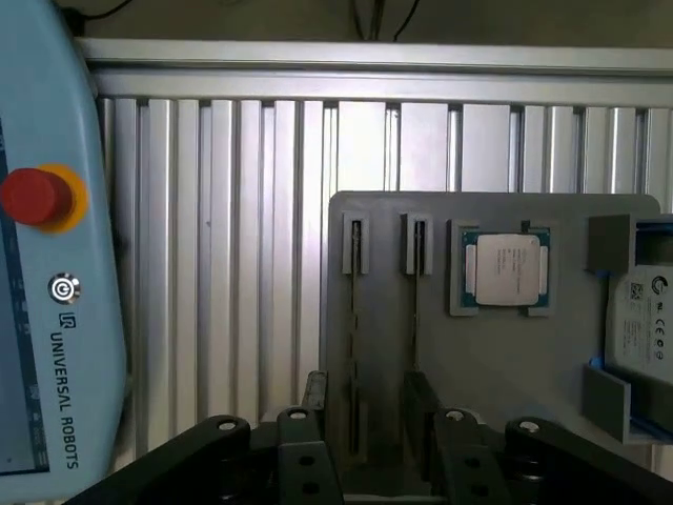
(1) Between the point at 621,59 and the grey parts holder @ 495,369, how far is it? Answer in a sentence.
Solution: From the grey parts holder @ 495,369 to the point at 621,59 it is 212 millimeters.
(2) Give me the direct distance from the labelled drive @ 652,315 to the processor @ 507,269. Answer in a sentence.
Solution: The distance from the labelled drive @ 652,315 to the processor @ 507,269 is 75 millimeters.
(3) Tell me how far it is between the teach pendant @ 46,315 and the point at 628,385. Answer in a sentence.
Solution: In the real scene, the teach pendant @ 46,315 and the point at 628,385 are separated by 321 millimeters, point to point.
